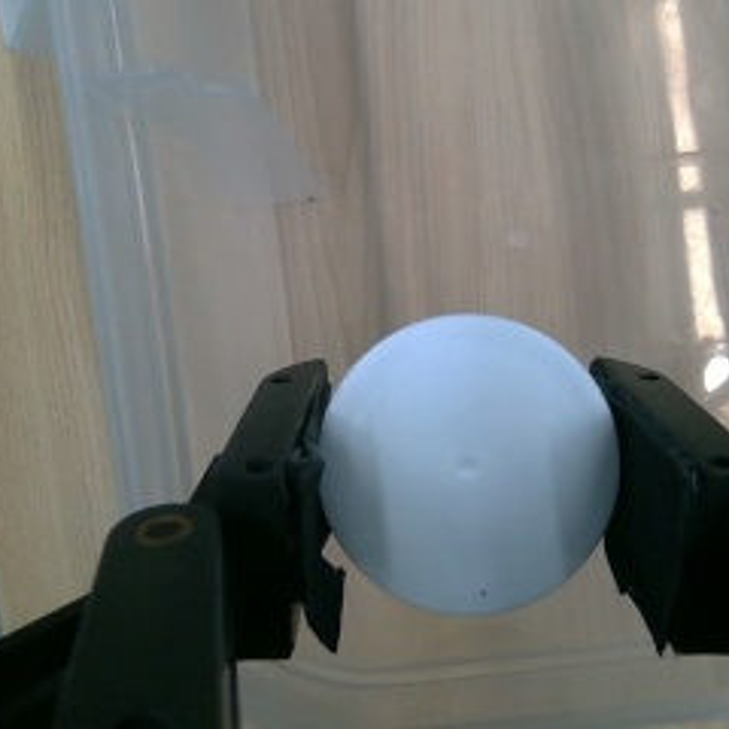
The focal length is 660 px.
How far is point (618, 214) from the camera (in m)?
0.188
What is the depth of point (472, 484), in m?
0.084
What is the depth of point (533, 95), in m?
0.185
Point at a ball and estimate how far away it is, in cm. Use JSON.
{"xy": [460, 481], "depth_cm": 8.4}
